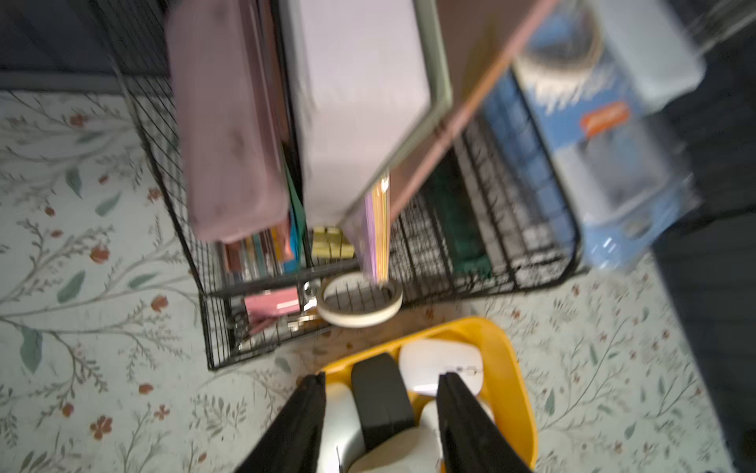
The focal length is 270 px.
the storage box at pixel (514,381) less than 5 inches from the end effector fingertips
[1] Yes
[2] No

[2]

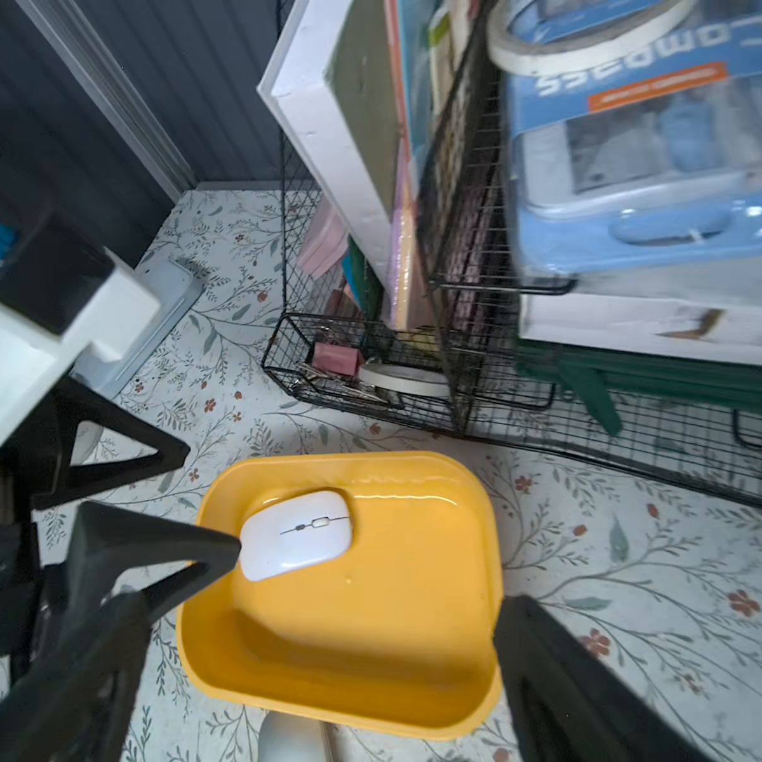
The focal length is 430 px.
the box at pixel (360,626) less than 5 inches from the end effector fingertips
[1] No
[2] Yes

[1]

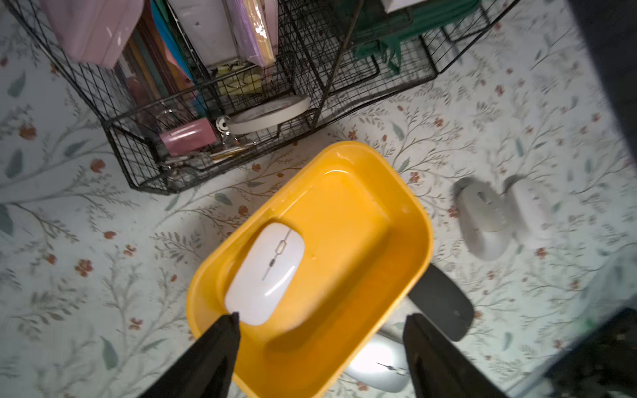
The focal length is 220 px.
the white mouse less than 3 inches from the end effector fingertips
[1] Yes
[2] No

[2]

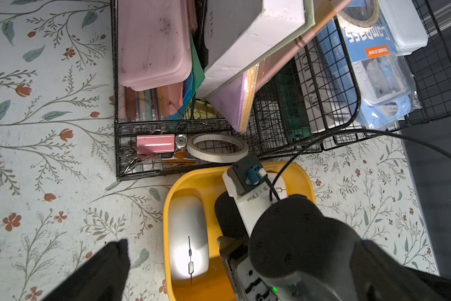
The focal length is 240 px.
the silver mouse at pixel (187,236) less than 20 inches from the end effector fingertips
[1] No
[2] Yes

[2]

